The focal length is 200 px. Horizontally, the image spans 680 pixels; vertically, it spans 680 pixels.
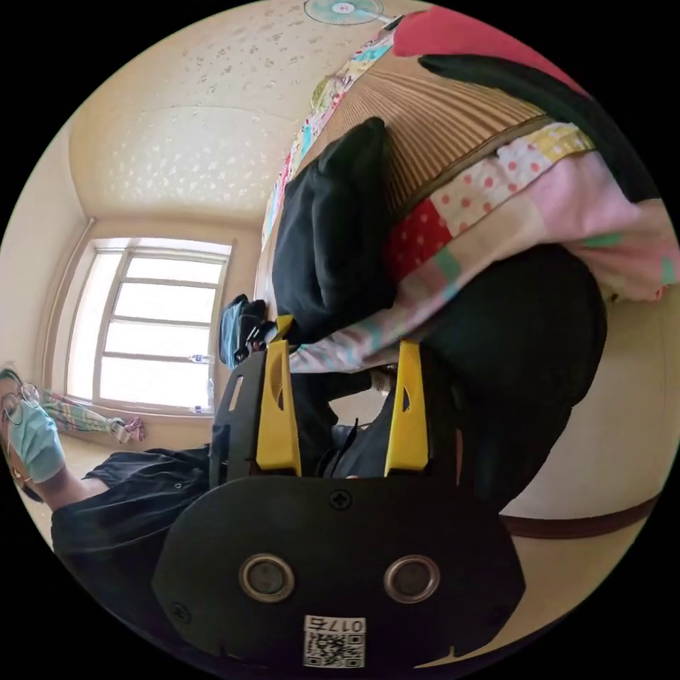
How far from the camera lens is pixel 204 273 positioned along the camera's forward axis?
2.06 meters

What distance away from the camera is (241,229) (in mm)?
2146

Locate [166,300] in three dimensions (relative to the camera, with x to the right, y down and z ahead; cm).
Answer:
(-204.7, -59.1, 180.3)

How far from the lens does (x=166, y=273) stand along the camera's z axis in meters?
1.83

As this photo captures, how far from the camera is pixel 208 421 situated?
1.75 meters

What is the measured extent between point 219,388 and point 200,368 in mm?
336

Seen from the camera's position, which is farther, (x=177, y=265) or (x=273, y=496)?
(x=177, y=265)

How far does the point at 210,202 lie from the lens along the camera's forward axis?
1660mm

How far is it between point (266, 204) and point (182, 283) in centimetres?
139.9

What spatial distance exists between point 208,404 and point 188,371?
43.5 centimetres

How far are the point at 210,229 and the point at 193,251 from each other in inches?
13.75

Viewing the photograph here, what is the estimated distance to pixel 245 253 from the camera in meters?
2.17

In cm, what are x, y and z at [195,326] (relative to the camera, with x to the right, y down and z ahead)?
(-165.1, -27.1, 195.1)

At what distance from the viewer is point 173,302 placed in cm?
184.2

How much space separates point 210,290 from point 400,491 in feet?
8.87

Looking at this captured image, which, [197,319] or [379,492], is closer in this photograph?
[379,492]

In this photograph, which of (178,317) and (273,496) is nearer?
(273,496)

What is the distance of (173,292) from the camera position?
185.2cm

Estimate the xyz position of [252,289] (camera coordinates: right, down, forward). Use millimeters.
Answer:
(-1019, -724, 2174)

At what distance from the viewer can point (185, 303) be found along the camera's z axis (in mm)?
1923

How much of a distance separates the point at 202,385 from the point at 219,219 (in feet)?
6.79
